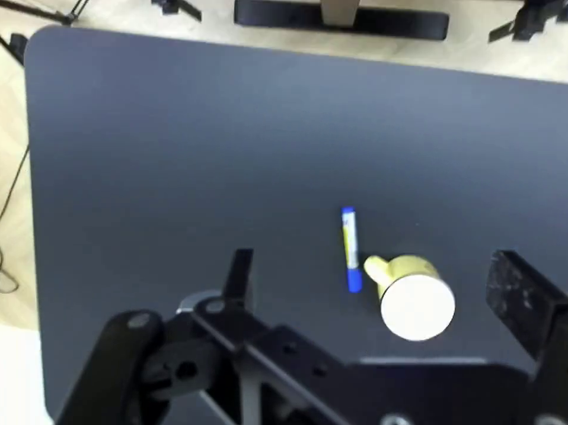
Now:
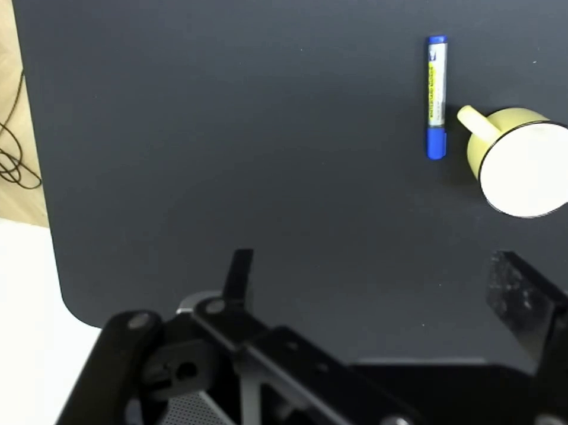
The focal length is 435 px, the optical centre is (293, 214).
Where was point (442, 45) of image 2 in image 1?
[351, 214]
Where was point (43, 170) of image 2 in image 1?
[38, 299]
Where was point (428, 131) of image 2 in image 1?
[347, 271]
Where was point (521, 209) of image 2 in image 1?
[412, 336]
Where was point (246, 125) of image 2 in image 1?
[209, 265]
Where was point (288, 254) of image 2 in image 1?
hidden
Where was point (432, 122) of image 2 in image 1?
[349, 265]
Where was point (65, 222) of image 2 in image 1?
[52, 342]
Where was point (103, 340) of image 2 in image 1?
on the gripper
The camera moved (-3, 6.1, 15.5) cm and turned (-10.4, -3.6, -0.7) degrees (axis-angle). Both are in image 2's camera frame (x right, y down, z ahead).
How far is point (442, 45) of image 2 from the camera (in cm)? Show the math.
Match in image 1: (351, 214)
Lens distortion: small
Corrected for the turn = (351, 214) rotated by (10.4, 3.6, 0.7) degrees = (381, 135)
Disparity in y = 135 − 45 = 90 px
Pixels from centre = 135 − 214 = -79 px
Depth = (focal length × move down − pixels from centre × move ahead) / disparity = (435 × 6.1 − (-79) × 15.5) / 90 = (2653.5 − (-1224.5)) / 90 = 3878 / 90 = 43.1 cm
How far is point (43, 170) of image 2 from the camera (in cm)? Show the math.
Match in image 1: (38, 299)
Lens distortion: small
Corrected for the turn = (38, 299) rotated by (10.4, 3.6, 0.7) degrees = (77, 215)
Disparity in y = 215 − 170 = 45 px
Pixels from centre = 215 − 214 = 1 px
Depth = (focal length × move down − pixels from centre × move ahead) / disparity = (435 × 6.1 − 1 × 15.5) / 45 = (2653.5 − 15.5) / 45 = 2638 / 45 = 58.6 cm
